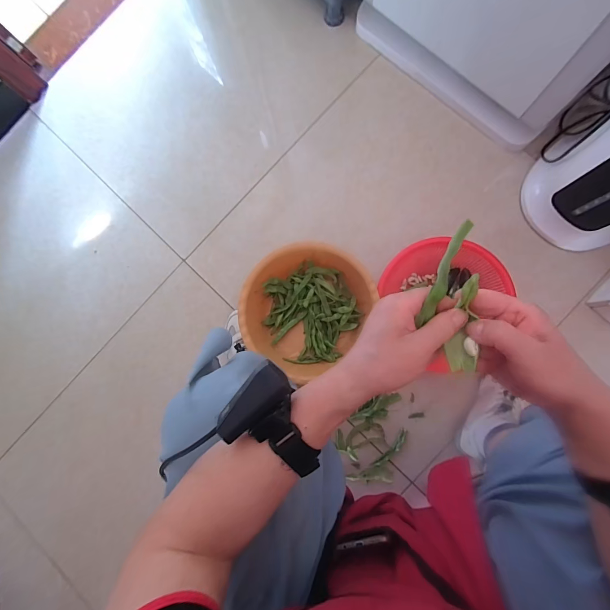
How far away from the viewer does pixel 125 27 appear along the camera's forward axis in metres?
0.874

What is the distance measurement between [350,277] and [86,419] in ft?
2.387

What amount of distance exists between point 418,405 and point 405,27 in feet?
2.895

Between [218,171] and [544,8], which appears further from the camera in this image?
[218,171]

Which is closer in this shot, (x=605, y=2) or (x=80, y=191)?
(x=605, y=2)

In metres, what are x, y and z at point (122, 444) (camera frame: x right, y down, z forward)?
(-0.447, 0.343, 0.779)

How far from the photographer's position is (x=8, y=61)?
2.532 feet

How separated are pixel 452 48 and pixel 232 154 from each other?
56.6 cm

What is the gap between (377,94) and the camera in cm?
83.7

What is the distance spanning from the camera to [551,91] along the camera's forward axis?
601 millimetres

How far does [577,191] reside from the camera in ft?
2.118

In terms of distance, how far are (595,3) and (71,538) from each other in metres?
1.429

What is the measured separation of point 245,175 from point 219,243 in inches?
7.56

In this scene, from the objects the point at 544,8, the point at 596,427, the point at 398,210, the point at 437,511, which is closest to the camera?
the point at 596,427

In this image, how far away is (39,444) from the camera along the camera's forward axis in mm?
771

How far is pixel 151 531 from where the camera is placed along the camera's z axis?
0.819 feet

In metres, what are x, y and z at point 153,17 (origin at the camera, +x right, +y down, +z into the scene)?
(-0.409, -0.775, 0.868)

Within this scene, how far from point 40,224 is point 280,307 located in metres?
0.687

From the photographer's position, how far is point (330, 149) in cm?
81.2

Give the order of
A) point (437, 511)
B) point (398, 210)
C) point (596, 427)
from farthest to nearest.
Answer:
point (398, 210), point (437, 511), point (596, 427)

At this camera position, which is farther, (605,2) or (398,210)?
(398,210)

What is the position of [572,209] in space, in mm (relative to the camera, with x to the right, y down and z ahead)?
(568, -202, 678)

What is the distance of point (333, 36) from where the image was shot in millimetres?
839
